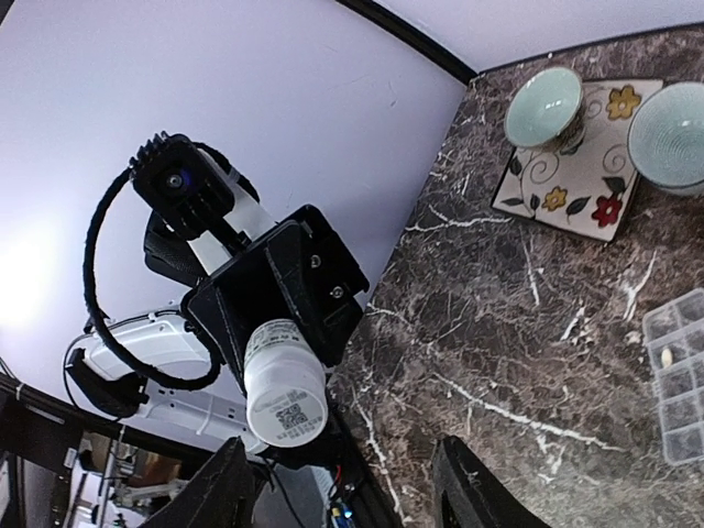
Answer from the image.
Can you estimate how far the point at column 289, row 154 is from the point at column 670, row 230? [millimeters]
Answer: 598 mm.
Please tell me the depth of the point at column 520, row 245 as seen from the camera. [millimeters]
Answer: 428 mm.
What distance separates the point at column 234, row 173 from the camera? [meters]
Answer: 0.205 m.
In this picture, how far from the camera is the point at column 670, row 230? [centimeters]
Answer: 25.3 cm.
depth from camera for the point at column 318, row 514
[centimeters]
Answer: 56.1 cm.
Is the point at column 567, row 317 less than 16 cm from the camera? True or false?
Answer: False.
